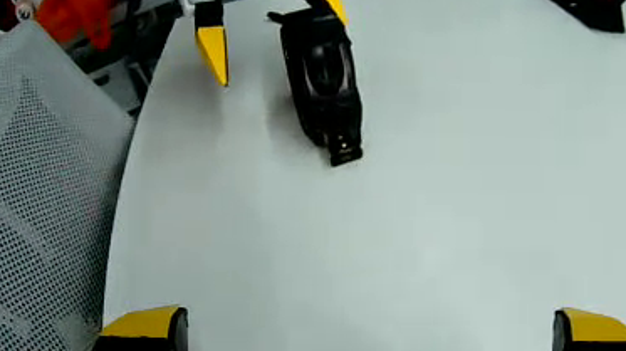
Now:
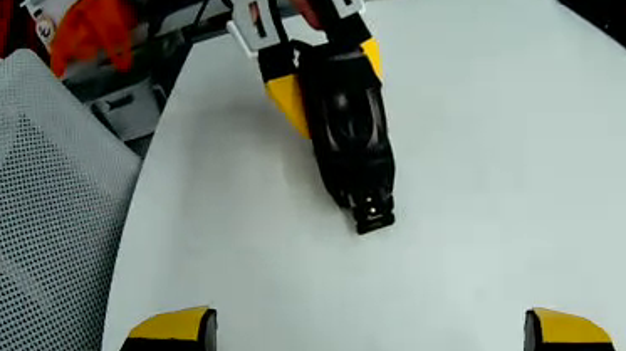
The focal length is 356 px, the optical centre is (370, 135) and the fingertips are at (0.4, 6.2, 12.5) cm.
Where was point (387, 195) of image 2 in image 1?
[356, 133]
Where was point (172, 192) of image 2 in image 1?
[164, 151]
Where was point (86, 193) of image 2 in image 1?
[86, 152]
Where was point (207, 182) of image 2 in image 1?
[197, 136]
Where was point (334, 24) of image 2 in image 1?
out of view
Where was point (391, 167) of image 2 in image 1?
[359, 109]
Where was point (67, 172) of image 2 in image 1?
[69, 133]
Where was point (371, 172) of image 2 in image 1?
[342, 113]
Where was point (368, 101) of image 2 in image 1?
[340, 55]
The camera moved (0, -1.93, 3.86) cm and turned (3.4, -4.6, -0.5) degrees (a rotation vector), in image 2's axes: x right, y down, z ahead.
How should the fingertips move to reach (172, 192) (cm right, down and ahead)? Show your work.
Match in image 1: (164, 151)
Lens distortion: noticeable, but triangulation still works here
With the camera's turn undone = (164, 151) rotated by (-3.4, 4.6, 0.5) degrees = (200, 170)
Shift in x = 200 - 172 = 28 px
Pixels from centre = 200 - 370 = -170 px
Depth = (focal length * move right - pixels from centre * move ahead) / shift = (356 * 0 - (-170) * 3.86) / 28 = (0 - (-656.2)) / 28 = 656.2 / 28 = 23.4 cm
Right of the camera ≈ -14.8 cm
Down from the camera ≈ 4.2 cm
From the fingertips = (right, down, depth) - fingertips = (-14.8, 4.2, 23.4) - (0.4, 6.2, 12.5) = (-15.2, -2.0, 10.9) cm
Is that point where the fingertips would close? no
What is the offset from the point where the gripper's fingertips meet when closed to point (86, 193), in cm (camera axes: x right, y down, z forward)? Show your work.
Match in image 1: (86, 152)
Lens distortion: noticeable, but triangulation still works here
With the camera's turn undone = (86, 152) rotated by (-3.4, 4.6, 0.5) degrees = (129, 169)
Shift in x = 129 - 86 = 43 px
Pixels from centre = 129 - 370 = -241 px
Depth = (focal length * move right - pixels from centre * move ahead) / shift = (356 * 0 - (-241) * 3.86) / 43 = (0 - (-930.26)) / 43 = 930.26 / 43 = 21.6 cm
Right of the camera ≈ -22.8 cm
Down from the camera ≈ 4.7 cm
From the fingertips = (right, down, depth) - fingertips = (-22.8, 4.7, 21.6) - (0.4, 6.2, 12.5) = (-23.2, -1.5, 9.1) cm
Is that point where the fingertips would close? no
